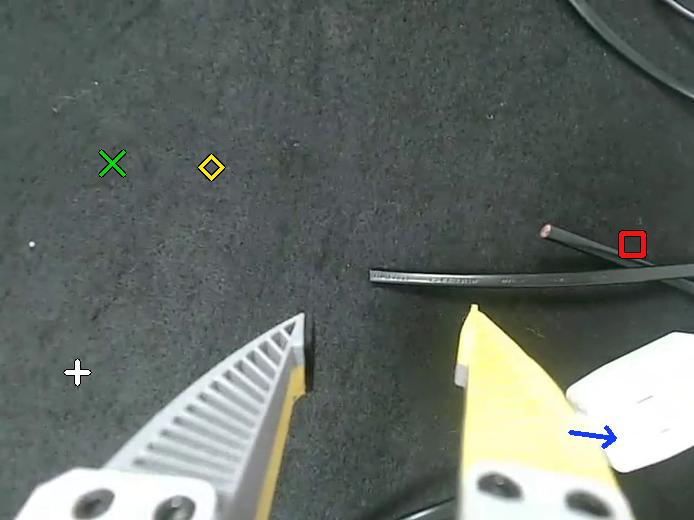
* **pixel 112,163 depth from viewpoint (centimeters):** 18.2
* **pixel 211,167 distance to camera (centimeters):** 18.1
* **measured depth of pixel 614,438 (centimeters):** 17.0
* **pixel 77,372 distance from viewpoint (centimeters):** 17.7
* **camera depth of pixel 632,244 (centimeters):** 18.1
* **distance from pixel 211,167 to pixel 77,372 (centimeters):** 8.8
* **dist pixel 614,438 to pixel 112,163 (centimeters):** 20.2
